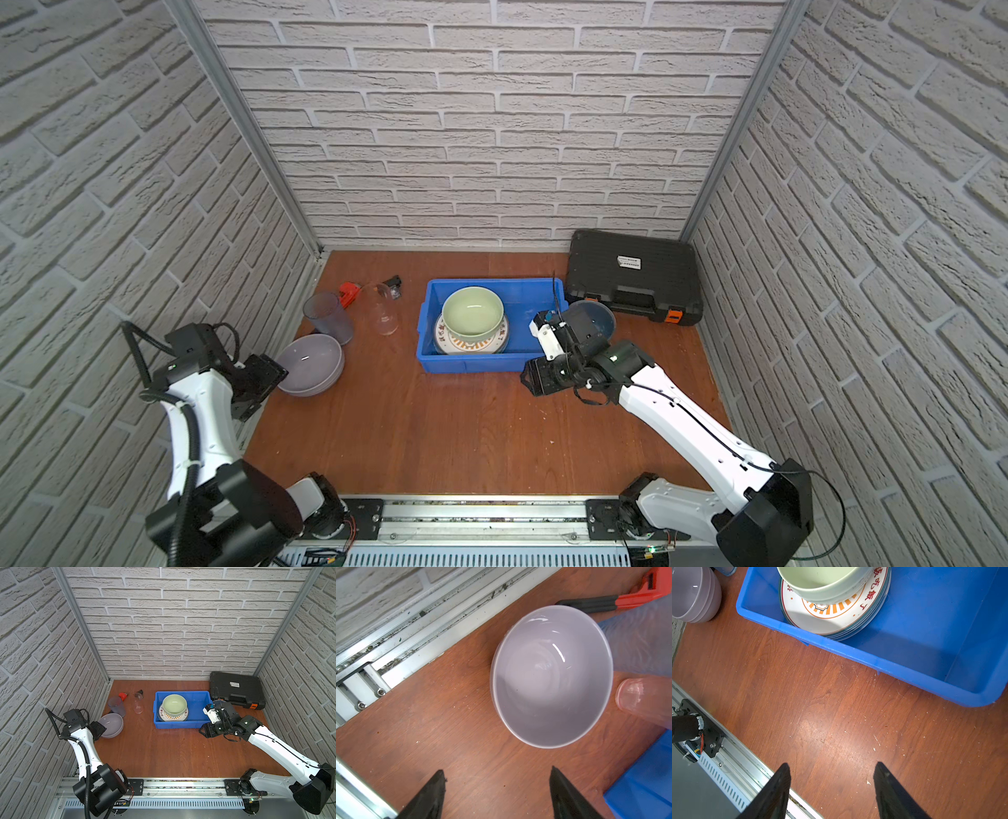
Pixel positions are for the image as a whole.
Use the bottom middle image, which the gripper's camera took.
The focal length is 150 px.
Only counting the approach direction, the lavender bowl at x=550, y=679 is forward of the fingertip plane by 16.6 centimetres.
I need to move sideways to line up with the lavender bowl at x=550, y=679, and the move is 8.7 centimetres to the right.
